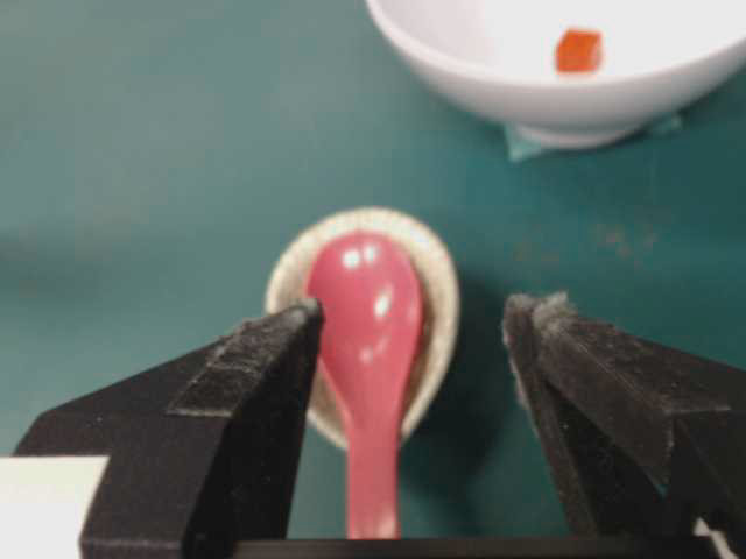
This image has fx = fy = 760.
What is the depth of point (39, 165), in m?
0.374
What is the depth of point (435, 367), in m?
0.225
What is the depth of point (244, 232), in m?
0.313
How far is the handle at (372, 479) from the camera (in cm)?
20.2
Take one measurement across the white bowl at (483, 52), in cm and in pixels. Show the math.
Real span ≈ 9.9 cm
Opposite edges: (417, 73), (732, 73)
Apparent span = 732 − 417 = 315 px
